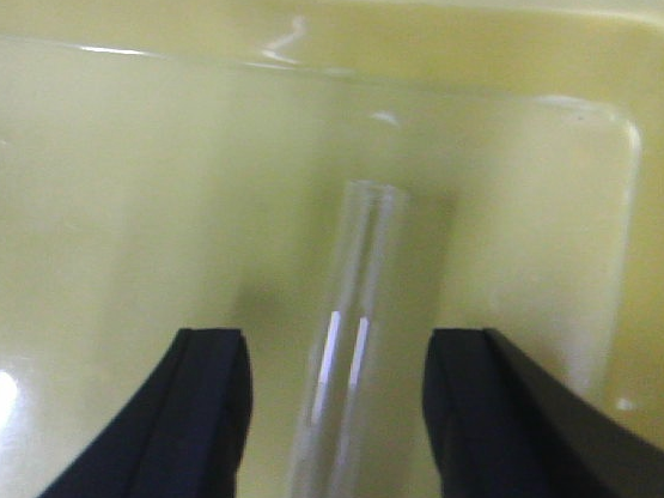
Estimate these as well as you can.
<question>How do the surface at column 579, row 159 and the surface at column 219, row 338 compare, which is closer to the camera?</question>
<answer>The surface at column 219, row 338.</answer>
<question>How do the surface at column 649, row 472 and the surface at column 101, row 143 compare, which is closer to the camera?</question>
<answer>The surface at column 649, row 472.</answer>
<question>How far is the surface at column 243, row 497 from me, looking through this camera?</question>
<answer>17.0 cm.</answer>
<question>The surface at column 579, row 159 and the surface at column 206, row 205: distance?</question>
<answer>11.2 cm.</answer>
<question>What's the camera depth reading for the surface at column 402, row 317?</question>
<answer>17.0 cm.</answer>
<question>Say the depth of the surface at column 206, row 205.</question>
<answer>18.9 cm.</answer>
